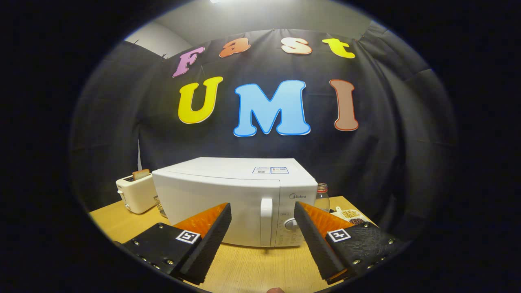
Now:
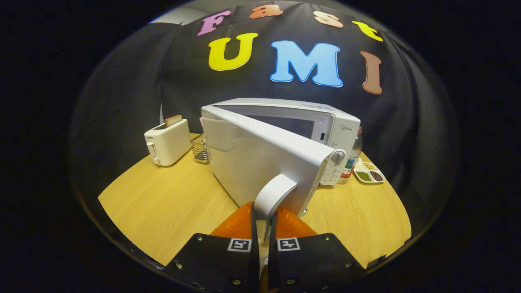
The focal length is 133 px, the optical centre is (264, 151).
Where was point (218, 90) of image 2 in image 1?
[186, 144]
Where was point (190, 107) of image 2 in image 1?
[162, 158]
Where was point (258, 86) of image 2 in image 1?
[223, 141]
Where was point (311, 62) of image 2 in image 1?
[275, 107]
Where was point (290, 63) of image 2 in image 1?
[253, 113]
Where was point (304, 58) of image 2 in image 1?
[267, 104]
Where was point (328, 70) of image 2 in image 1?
[293, 115]
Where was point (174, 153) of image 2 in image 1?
[141, 204]
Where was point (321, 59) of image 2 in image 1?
[285, 102]
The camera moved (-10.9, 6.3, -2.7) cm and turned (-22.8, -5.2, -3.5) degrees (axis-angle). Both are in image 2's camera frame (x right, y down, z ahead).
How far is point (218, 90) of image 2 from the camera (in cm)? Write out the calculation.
In image 1: (186, 144)
Lens distortion: too large to triangulate
Estimated depth ≈ 64.3 cm
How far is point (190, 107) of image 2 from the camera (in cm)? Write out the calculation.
In image 1: (162, 158)
Lens distortion: too large to triangulate
Estimated depth ≈ 71.9 cm
